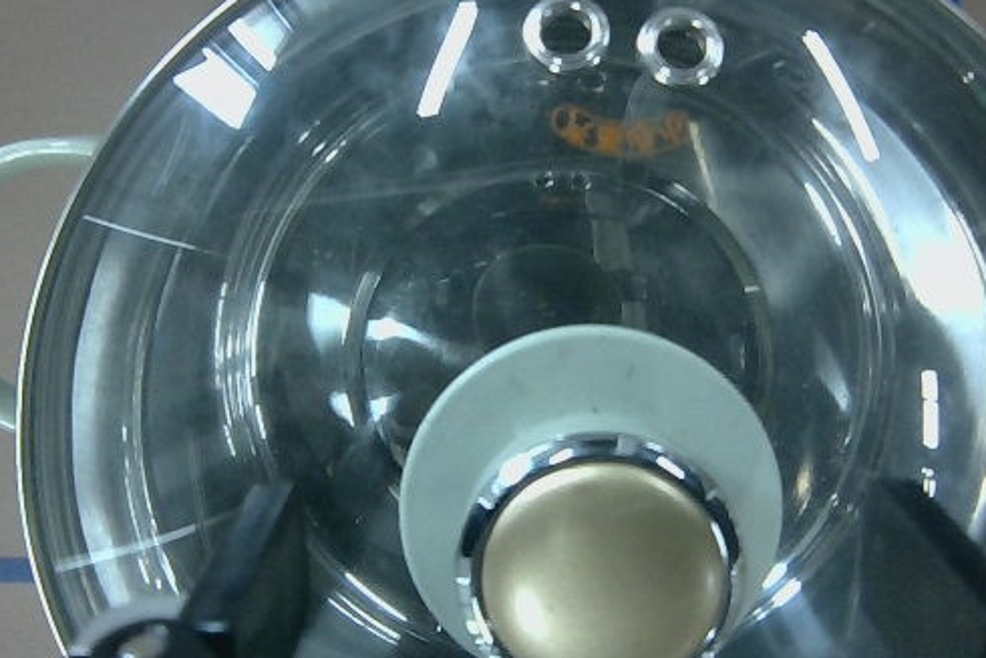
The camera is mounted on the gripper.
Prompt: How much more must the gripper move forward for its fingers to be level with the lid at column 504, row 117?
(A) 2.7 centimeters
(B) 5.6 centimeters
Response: B

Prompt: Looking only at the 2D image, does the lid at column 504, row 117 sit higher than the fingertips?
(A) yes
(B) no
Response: A

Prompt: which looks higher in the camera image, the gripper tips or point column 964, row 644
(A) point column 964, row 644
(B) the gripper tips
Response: B

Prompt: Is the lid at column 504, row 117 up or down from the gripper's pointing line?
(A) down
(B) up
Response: B

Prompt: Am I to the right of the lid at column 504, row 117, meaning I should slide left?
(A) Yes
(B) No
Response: A

